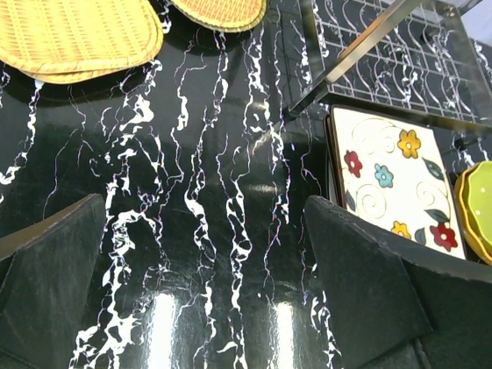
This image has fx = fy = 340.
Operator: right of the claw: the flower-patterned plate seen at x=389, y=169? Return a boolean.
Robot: true
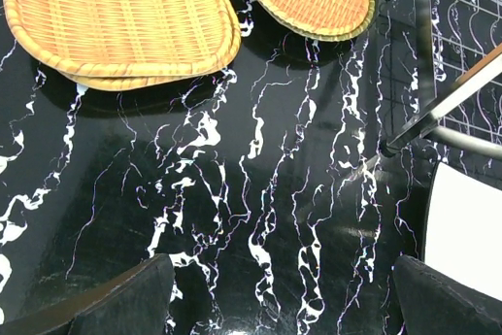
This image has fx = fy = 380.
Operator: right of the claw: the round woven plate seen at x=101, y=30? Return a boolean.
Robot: false
